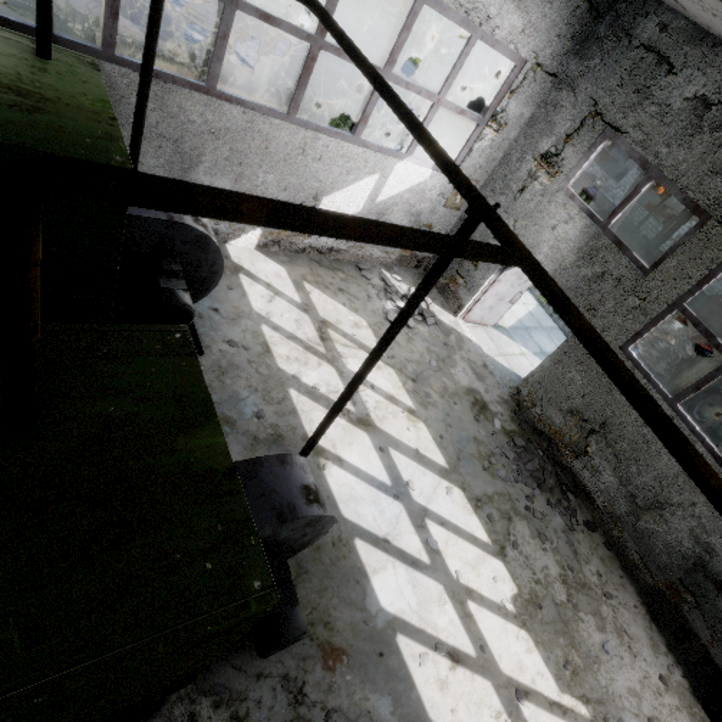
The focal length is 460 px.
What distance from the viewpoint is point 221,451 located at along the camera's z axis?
2.94 meters

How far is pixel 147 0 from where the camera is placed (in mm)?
15779

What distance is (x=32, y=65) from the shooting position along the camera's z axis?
475 cm

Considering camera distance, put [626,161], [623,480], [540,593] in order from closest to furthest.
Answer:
[540,593] → [623,480] → [626,161]

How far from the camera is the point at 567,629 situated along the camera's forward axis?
22.6 ft

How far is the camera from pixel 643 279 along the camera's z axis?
8.04 meters

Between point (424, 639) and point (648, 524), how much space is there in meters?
5.11

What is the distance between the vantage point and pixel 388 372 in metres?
9.00

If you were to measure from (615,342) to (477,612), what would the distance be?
552 centimetres

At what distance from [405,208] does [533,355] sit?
5.43 meters

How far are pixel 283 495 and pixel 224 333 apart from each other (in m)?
4.26

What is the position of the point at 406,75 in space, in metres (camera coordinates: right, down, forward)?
(2.85, -17.05, 28.02)

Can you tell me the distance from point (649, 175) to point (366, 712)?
30.6 feet

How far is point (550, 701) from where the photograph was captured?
19.6 ft

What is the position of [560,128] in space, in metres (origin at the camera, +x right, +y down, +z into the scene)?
(4.08, -4.72, 9.23)

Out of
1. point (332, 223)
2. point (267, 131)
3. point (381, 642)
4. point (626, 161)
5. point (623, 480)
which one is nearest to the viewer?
point (332, 223)

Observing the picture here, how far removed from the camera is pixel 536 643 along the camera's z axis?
21.2 ft

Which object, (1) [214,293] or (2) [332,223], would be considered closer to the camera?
(2) [332,223]

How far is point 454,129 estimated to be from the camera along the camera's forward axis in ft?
34.5

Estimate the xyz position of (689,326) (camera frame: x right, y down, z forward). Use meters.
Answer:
(11.99, -1.25, 15.89)

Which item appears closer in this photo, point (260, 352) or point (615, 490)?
point (260, 352)

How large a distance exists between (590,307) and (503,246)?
6.76m

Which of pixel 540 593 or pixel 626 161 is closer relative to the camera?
pixel 540 593
